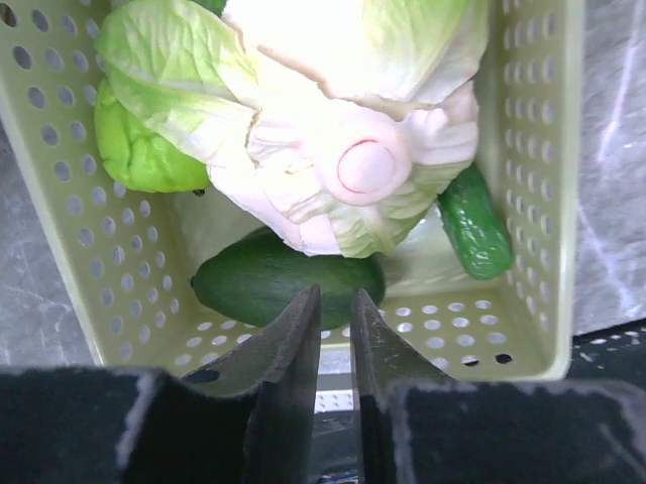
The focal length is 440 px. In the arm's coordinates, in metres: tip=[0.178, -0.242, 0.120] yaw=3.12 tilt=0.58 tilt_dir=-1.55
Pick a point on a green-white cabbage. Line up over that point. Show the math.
Green-white cabbage: at (309, 93)
Going straight down, the gripper lands at: (342, 260)
Gap right in the image ~ -0.009 m
Gap up in the image ~ 0.066 m
Image right, in the arm's axes = (cos(yaw), sin(yaw)) = (cos(3.12), sin(3.12)) = (-1.000, 0.022)
Image up, in the arm's axes = (-sin(yaw), cos(yaw)) = (-0.022, -1.000)
Move = gap right * image right + gap up * image up = -0.009 * (-1.000, 0.022) + 0.066 * (-0.022, -1.000) = (0.008, -0.066) m
New position = tip + move = (0.178, -0.242) + (0.008, -0.066) = (0.186, -0.308) m
Distance to move = sqrt(0.008**2 + (-0.066)**2) = 0.066 m
Lined up before moving (within 0.02 m)? 0.066 >= 0.02, so no
